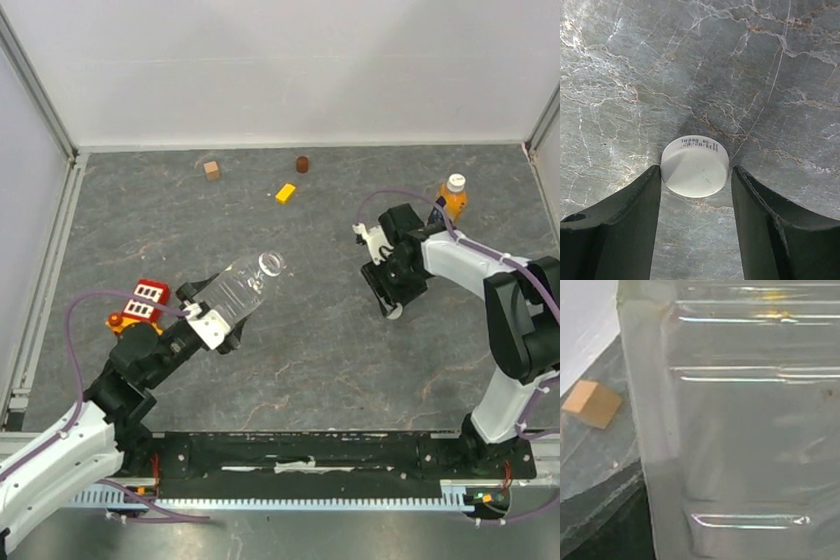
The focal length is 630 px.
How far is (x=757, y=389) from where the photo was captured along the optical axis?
94 millimetres

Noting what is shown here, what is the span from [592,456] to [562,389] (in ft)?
0.432

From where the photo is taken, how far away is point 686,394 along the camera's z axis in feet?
0.319

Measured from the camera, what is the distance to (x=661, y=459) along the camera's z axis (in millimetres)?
105

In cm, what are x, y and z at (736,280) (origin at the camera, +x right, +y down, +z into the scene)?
(0.5, -2.0, 9.0)

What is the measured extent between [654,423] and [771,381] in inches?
0.81

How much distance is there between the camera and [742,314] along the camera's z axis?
0.298 ft

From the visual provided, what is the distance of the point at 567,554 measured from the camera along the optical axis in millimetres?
93

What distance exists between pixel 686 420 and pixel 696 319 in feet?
0.052

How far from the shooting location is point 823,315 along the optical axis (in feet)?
0.287

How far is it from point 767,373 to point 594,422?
1.611 feet

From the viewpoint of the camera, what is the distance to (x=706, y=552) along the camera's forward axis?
0.107 metres

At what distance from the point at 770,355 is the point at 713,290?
1.2 cm

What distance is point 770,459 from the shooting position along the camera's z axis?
0.320 ft

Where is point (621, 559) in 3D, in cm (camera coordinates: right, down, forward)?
(-1.2, 2.2, 11.0)

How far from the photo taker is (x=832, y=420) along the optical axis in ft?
0.304

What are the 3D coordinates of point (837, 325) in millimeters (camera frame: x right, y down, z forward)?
(19, -13, 87)
